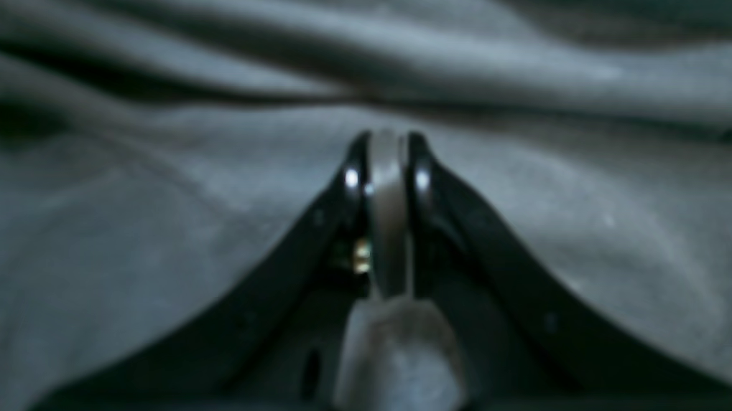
Q1. Could you estimate how far the spot at (x=385, y=194) is from the camera (inches)? No need to be exact. Write numbers in words.
A1. Four inches.

Q2. Could you estimate how far the spot at (x=178, y=369) is from the camera (inches)? No need to be exact. Write numbers in words.
A2. Two inches.

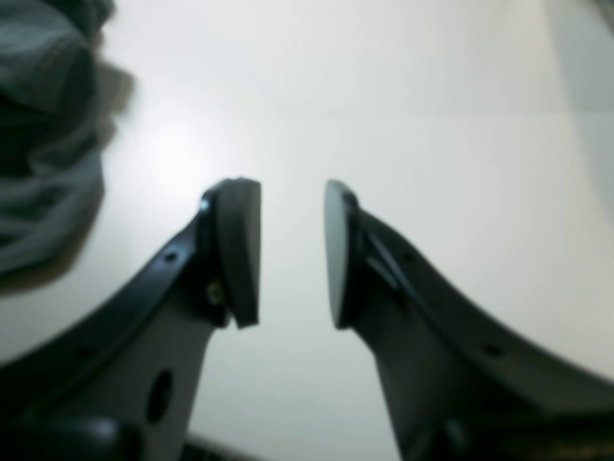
Q3. Could you estimate how far the spot at (x=185, y=296) is from the camera (inches)? No need to be exact. Write numbers in words.
A3. Three inches.

Q4. Could you estimate how far the spot at (x=433, y=45) is from the camera (inches)? No need to be exact. Write numbers in words.
A4. Sixteen inches.

